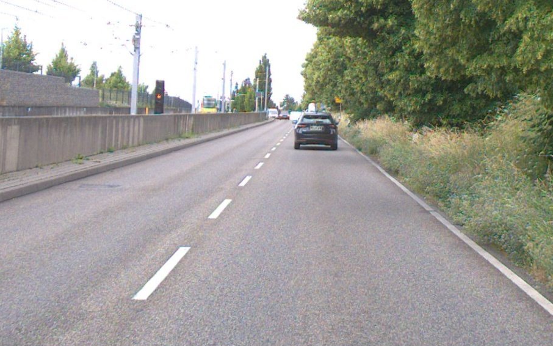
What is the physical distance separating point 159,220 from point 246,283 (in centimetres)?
486

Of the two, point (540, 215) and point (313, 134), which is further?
point (313, 134)

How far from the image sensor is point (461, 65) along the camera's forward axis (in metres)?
18.5

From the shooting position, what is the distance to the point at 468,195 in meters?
14.0

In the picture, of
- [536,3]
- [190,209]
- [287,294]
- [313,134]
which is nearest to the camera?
[287,294]

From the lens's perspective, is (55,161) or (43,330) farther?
(55,161)

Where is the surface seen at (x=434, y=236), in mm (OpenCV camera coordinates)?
(1988, 765, 12397)

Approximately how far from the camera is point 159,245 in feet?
37.0

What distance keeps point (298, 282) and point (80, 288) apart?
1.90 metres

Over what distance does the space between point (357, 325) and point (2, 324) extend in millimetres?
2546

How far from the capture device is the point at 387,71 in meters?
30.3

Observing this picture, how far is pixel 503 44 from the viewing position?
618 inches

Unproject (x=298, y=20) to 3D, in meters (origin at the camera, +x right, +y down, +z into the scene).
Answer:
(0.69, -4.45, 30.06)

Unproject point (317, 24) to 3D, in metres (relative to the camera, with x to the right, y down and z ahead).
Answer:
(1.27, -4.43, 30.65)

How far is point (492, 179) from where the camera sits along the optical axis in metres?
13.2

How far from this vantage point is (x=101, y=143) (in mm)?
27807

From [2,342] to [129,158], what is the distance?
21.0 metres

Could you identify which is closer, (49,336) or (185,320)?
(49,336)

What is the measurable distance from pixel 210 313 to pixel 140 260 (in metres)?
2.82

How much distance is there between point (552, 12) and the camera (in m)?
13.5

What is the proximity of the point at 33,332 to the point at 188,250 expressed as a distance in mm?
4011

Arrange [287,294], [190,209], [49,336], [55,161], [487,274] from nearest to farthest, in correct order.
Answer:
[49,336]
[287,294]
[487,274]
[190,209]
[55,161]

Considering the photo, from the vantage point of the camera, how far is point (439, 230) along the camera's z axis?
43.9 feet
